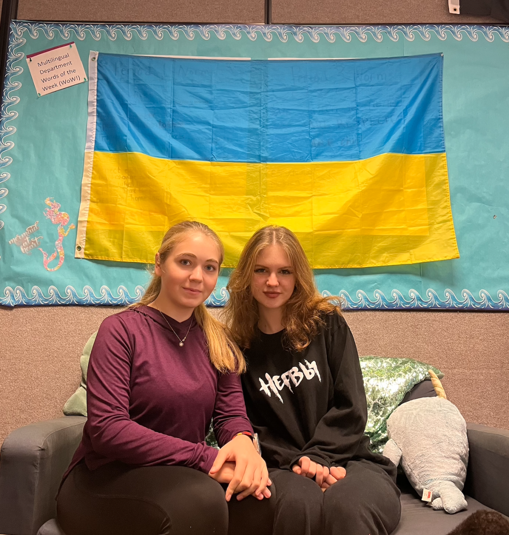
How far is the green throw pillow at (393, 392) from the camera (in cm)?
173.4
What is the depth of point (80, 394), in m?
1.723
